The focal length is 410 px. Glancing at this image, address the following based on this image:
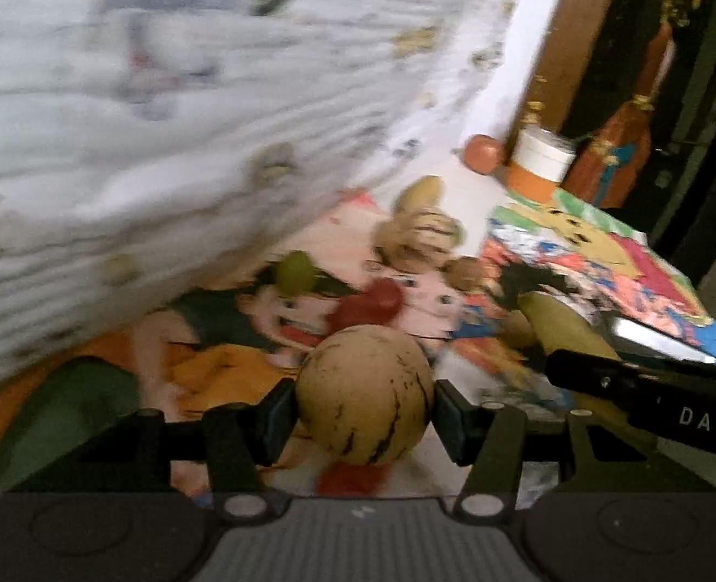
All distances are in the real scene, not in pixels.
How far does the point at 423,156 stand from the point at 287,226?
315mm

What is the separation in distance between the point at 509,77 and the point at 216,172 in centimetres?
60.0

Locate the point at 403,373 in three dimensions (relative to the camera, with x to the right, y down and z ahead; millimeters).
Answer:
(15, 28, 134)

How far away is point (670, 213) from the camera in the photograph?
6.316ft

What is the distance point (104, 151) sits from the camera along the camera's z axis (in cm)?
9.9

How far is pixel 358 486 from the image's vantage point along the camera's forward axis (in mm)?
162

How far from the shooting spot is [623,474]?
0.060 m

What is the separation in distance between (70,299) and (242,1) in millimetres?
119

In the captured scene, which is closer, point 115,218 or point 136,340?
point 115,218

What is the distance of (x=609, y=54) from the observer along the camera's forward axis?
64.4cm

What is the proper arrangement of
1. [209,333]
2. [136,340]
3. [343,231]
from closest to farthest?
1. [136,340]
2. [209,333]
3. [343,231]

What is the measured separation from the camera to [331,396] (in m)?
0.130

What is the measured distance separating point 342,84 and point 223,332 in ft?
0.468

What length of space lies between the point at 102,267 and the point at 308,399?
0.087 m

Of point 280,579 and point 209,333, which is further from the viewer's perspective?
point 209,333

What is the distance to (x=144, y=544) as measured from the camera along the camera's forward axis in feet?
0.148

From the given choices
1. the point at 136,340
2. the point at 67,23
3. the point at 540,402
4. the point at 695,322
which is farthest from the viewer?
the point at 695,322

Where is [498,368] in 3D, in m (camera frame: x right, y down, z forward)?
(0.089, 0.049, 0.245)

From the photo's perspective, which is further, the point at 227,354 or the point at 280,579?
the point at 227,354

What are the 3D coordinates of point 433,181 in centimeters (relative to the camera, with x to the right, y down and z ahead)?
(7.8, -11.3, 40.4)

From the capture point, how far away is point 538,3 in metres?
0.482

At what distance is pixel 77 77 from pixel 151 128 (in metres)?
0.034

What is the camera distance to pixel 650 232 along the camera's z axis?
1.843 metres
